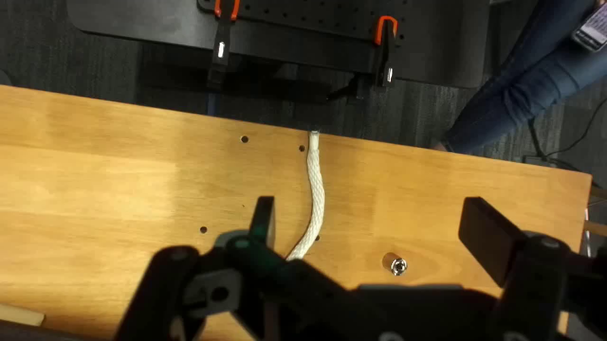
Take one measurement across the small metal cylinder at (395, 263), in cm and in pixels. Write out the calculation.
True size ≈ 3.6 cm
Edge pixels: (384, 256), (405, 271)
Size in the image = √((405 - 384)² + (271 - 256)²) = 26 px
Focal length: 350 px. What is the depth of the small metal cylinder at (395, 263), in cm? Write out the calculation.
Distance = focal length × true size / size in the image = 350 × 3.6 / 26 = 48.5 cm
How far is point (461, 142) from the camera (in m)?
1.07
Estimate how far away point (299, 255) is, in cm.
48.2
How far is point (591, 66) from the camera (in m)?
0.79
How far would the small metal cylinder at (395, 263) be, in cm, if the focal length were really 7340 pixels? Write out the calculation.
Distance = focal length × true size / size in the image = 7340 × 3.6 / 26 = 1016.3 cm
